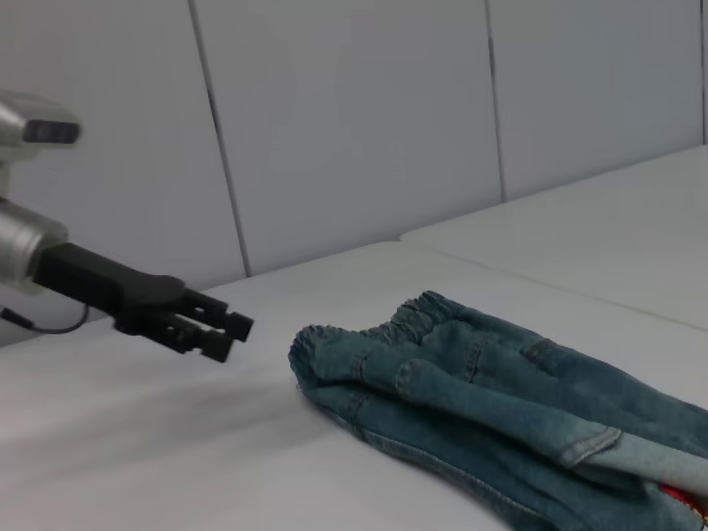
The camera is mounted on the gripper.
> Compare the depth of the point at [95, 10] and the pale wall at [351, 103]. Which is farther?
The pale wall at [351, 103]
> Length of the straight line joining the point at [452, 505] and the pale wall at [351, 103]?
62.0 cm
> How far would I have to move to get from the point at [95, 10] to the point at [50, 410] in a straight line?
40.6 cm
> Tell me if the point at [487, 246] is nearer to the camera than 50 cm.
No
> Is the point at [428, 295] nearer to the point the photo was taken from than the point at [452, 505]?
No
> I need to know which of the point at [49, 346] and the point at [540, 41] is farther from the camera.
The point at [540, 41]
